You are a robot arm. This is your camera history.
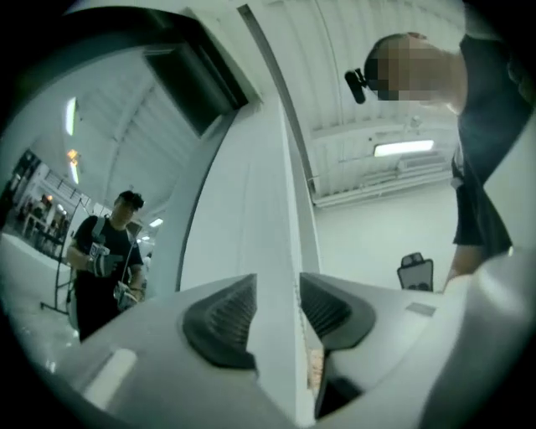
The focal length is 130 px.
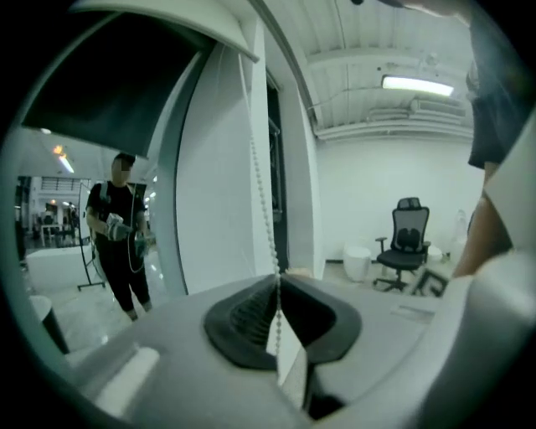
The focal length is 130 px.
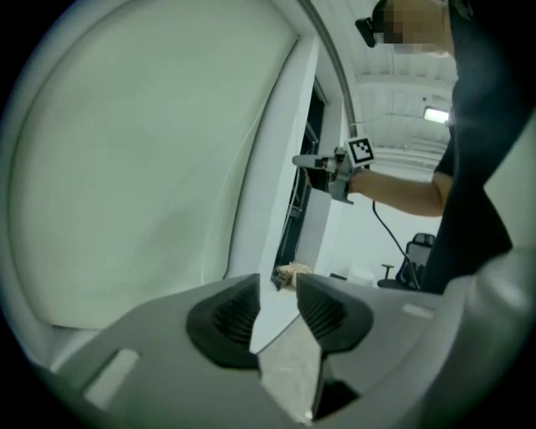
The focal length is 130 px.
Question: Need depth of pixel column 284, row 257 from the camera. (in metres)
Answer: 1.25 m

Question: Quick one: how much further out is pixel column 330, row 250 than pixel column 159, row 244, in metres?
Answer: 1.22 m

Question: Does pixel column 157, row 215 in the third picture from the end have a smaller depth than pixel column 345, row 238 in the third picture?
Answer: No

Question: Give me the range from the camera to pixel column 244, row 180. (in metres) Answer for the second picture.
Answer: 0.25 m

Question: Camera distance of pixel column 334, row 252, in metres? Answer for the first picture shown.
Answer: 2.10 m

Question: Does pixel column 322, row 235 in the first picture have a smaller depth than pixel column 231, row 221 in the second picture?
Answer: No

